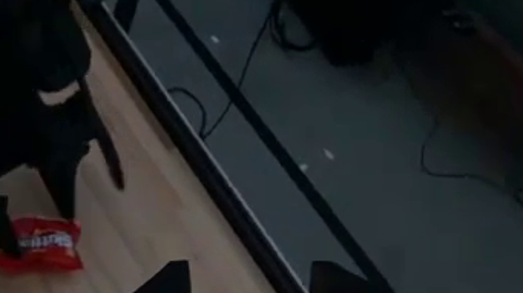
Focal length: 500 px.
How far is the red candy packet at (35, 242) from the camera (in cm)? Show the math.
True size ≈ 5.3 cm
Edge pixels: (35, 219), (37, 271)
Size in pixels = √((37 - 35)² + (271 - 219)²) = 52 px
Depth = focal length × true size / size in pixels = 500 × 5.3 / 52 = 51.0 cm
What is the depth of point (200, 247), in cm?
56.8
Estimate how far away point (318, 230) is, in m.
1.85
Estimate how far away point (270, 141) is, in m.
2.01
